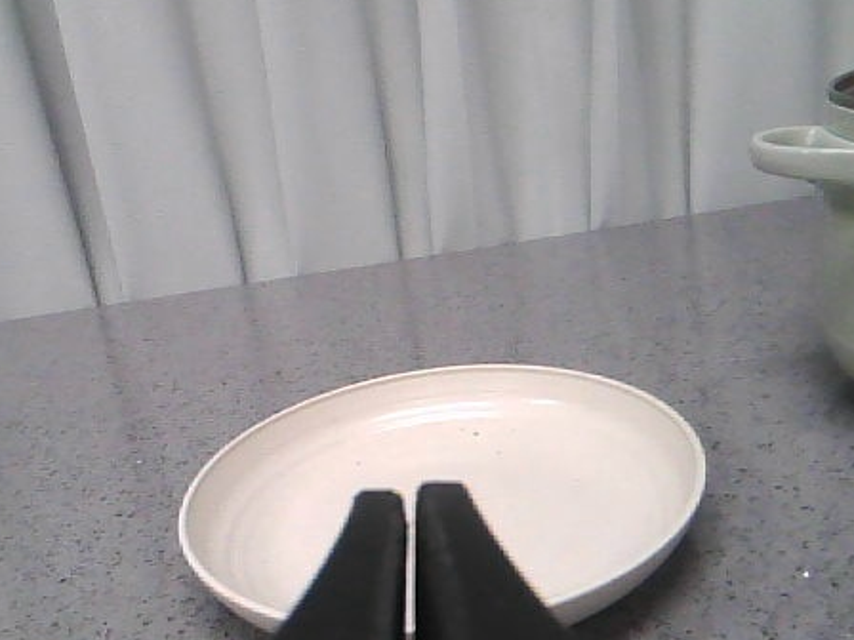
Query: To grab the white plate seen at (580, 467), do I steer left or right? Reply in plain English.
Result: To center on the white plate seen at (580, 467), the arm must translate right.
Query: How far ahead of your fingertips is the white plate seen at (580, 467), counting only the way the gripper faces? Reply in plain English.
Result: Projected onto the approach axis, the distance from the fingertips to the white plate seen at (580, 467) comes to 23.7 cm.
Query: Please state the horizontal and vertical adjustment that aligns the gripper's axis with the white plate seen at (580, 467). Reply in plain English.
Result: To line the gripper up with the white plate seen at (580, 467) in its own frame, it should move 7.6 cm right and 13.0 cm down.
